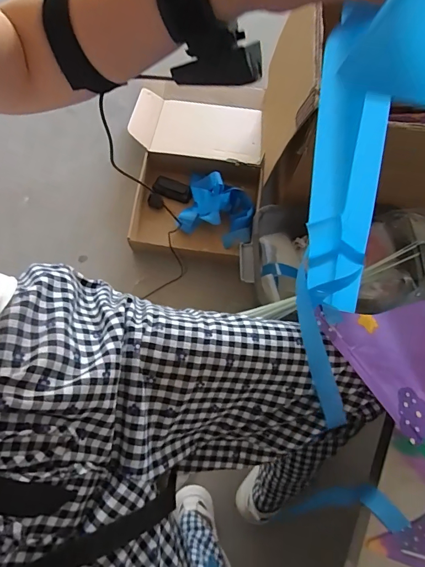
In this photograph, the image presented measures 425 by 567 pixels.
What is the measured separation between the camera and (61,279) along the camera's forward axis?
1.315 feet

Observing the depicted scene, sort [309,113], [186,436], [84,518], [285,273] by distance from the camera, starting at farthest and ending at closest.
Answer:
1. [285,273]
2. [309,113]
3. [186,436]
4. [84,518]

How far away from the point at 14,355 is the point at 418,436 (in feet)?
1.45

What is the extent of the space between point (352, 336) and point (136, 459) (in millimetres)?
289

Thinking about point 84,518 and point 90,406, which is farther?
point 84,518

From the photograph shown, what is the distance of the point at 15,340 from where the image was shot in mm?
322

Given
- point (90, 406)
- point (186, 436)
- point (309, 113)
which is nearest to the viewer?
point (90, 406)

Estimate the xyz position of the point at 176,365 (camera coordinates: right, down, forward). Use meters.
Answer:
(-0.039, 0.088, 0.410)

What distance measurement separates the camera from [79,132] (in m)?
1.09

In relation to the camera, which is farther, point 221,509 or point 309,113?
point 221,509

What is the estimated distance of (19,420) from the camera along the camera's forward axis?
30.5 cm

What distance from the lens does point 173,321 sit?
0.43 metres

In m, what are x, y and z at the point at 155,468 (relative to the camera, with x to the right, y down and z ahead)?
(-0.062, 0.200, 0.409)

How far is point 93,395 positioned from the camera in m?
0.34

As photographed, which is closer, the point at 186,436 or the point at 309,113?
the point at 186,436

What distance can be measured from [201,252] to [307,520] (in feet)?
2.47

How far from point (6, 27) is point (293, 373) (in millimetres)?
423

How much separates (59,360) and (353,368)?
334 mm

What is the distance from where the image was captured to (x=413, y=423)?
0.45m

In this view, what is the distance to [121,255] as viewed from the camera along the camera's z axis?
1113 mm

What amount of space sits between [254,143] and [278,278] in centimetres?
42.1

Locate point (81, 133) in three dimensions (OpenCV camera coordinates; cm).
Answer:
(-37.7, -43.3, 109.3)

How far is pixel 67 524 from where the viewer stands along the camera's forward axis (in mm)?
348
